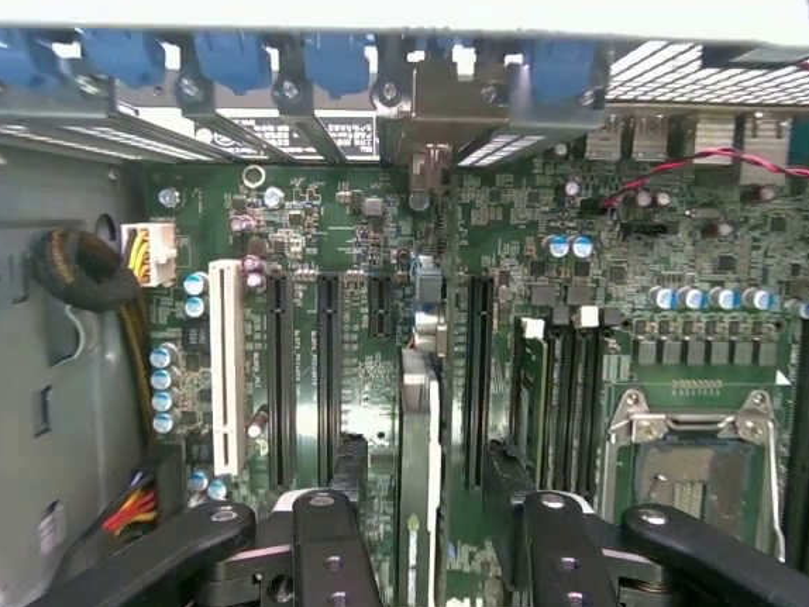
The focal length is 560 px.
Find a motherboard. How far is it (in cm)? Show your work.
Position in the image: (347, 307)
Edge pixels: (152, 387), (797, 361)
Apparent size = √((797 - 152)² + (387 - 361)²) = 646 px
True size ≈ 27.2 cm
Distance from the camera = focal length · true size / apparent size = 560 · 27.2 / 646 = 23.6 cm
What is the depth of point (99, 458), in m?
0.203
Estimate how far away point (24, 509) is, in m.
0.163
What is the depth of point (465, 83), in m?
0.113
